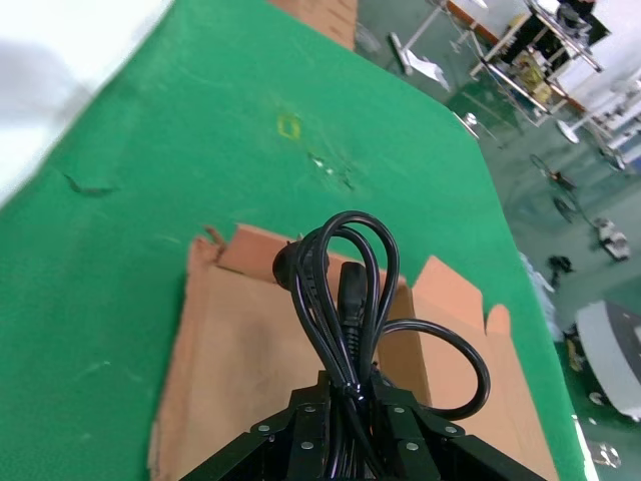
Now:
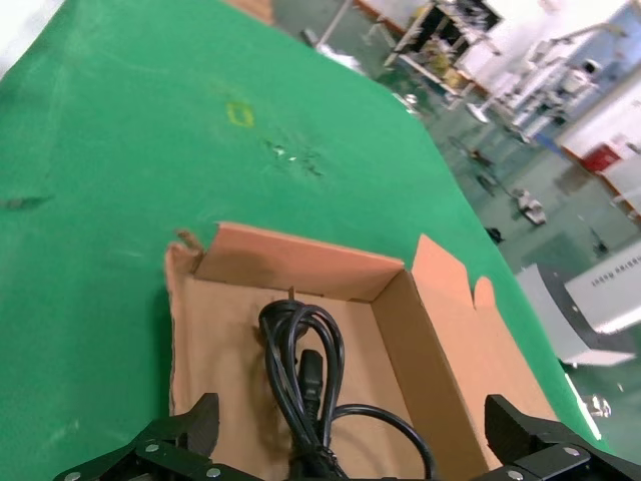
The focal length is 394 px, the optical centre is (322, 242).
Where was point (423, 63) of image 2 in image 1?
[513, 75]
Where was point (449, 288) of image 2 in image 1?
[455, 310]
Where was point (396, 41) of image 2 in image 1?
[487, 50]
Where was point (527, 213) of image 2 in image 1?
[607, 246]
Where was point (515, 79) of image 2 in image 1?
[618, 98]
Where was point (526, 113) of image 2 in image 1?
[626, 137]
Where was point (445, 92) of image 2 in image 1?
[534, 107]
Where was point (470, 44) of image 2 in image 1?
[569, 58]
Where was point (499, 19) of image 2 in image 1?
[607, 33]
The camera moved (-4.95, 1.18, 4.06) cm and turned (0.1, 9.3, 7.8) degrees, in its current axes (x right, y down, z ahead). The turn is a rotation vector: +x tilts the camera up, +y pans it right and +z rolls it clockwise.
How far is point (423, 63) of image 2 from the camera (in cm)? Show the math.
In image 1: (513, 75)
Lens distortion: small
Corrected for the turn = (513, 75) rotated by (-0.1, -9.3, -7.8) degrees = (417, 67)
Disparity in x = 417 − 423 = -6 px, too small to triangulate
Depth by eye ≈ 450.3 cm
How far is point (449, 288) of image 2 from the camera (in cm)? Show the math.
In image 1: (455, 310)
Lens distortion: small
Corrected for the turn = (455, 310) rotated by (-0.1, -9.3, -7.8) degrees = (395, 294)
Disparity in x = 395 − 449 = -54 px
Pixels from centre = 395 − 322 = 73 px
Depth = (focal length × move right − pixels from centre × move ahead) / disparity = (394 × (-4.95) − 73 × 4.06) / (-54) = (-1950.3 − 296.38) / (-54) = -2246.68 / (-54) = 41.6 cm
